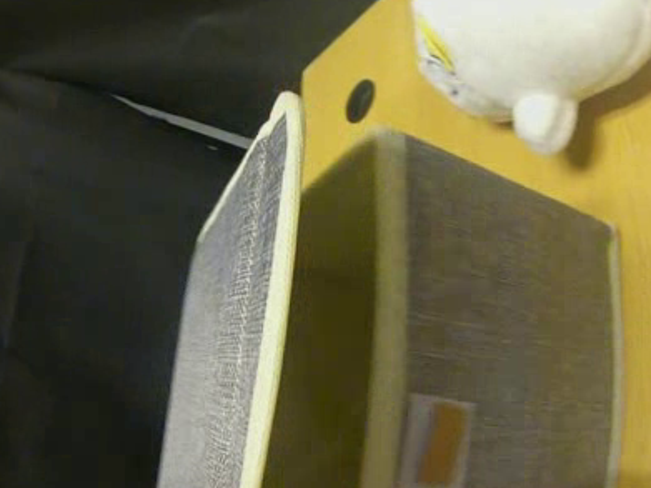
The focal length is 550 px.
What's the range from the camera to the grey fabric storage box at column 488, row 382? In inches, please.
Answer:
7.4 inches
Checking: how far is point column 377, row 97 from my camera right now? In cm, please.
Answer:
58.4 centimetres
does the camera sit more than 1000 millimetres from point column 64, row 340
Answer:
no
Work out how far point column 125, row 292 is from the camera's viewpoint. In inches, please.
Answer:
35.0 inches
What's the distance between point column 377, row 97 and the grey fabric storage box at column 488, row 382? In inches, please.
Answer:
18.2 inches
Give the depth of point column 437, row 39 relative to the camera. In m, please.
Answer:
0.319 metres
